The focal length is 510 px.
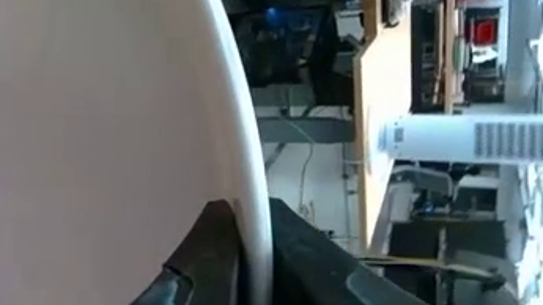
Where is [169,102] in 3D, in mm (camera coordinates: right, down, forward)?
(-26, -13, 127)

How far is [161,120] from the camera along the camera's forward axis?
0.129 meters

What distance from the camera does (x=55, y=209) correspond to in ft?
0.514

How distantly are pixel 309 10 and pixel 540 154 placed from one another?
1.293 meters

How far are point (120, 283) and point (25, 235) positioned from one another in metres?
0.044

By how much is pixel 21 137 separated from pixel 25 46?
0.031 metres

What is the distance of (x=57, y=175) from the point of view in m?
0.155

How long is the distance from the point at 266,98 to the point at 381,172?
2.427 feet

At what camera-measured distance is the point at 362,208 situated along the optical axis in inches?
82.47

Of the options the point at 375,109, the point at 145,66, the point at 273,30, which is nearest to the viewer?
the point at 145,66

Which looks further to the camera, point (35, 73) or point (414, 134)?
point (414, 134)

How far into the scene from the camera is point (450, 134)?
6.697 feet

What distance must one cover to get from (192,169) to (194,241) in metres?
0.045

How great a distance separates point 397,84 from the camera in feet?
8.116

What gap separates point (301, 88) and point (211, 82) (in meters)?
2.548

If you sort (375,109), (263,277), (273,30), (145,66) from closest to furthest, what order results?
(263,277)
(145,66)
(375,109)
(273,30)

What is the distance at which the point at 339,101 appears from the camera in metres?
2.619

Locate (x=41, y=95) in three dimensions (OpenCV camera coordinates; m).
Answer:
(-0.074, -0.018, 0.153)

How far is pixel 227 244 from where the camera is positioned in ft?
0.270

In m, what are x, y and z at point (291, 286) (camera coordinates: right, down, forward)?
(0.003, 0.019, 0.075)

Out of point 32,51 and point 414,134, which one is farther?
point 414,134

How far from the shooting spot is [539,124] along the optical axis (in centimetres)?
194.8

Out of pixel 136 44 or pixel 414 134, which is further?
pixel 414 134
